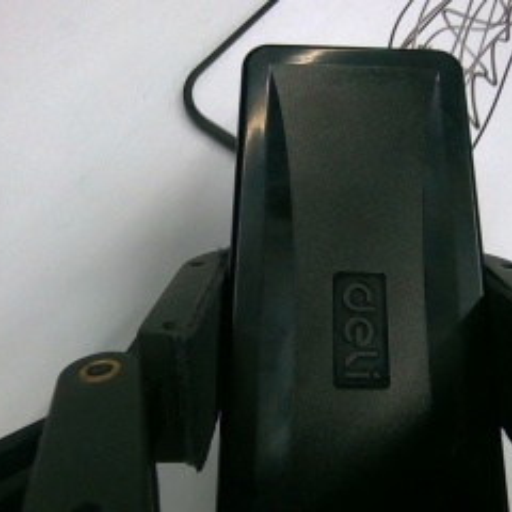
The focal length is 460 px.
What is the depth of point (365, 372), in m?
0.075
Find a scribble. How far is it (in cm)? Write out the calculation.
Position in the image: (468, 26)
Opposite edges: (393, 27), (506, 72)
Size in the image = sqrt((506 - 393)^2 + (72 - 27)^2) = 122 px
Real size: about 5.2 cm
Distance from the camera = focal length * real size / size in the image = 460 * 5.2 / 122 = 19.6 cm
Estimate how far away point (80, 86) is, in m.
0.178
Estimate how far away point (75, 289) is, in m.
0.147
